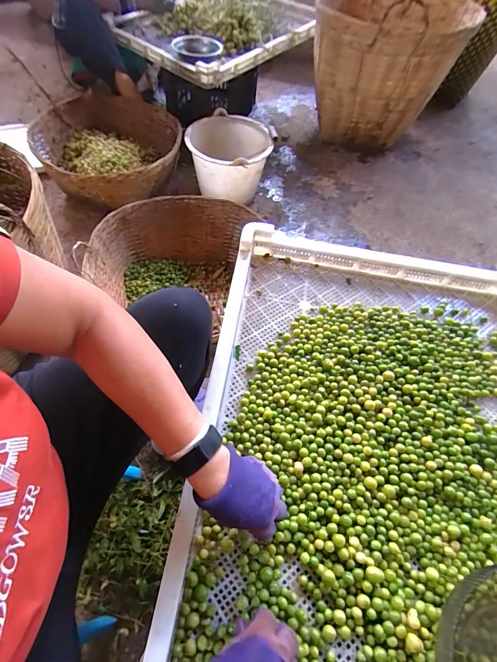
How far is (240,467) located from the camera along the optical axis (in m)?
0.34

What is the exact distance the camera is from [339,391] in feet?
1.72

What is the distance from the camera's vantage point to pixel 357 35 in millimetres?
1183

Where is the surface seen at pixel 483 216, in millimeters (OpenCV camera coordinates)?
(946, -447, 1368)

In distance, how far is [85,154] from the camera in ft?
3.95

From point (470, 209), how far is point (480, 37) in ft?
2.48

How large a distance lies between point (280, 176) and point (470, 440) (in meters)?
1.26

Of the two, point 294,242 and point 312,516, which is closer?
point 312,516

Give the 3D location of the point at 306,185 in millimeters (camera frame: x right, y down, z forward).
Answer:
(237, -599, 1405)

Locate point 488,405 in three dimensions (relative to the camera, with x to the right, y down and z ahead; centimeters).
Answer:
(40.9, 13.4, 54.1)

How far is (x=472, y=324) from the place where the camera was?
25.00 inches

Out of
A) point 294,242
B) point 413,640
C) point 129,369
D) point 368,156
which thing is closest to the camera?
point 129,369

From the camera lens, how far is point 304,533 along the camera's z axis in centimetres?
40.1

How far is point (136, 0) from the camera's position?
1340mm

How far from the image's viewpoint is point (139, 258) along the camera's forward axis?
1033 millimetres

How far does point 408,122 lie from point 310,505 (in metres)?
1.65

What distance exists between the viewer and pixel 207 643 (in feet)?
1.07

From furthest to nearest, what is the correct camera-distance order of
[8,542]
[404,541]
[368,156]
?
[368,156]
[404,541]
[8,542]

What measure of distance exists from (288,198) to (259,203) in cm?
14.7

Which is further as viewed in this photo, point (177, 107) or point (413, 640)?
point (177, 107)

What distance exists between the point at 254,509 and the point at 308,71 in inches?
77.58

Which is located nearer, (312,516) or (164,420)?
(164,420)

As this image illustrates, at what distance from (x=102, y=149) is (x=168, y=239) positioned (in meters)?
0.45
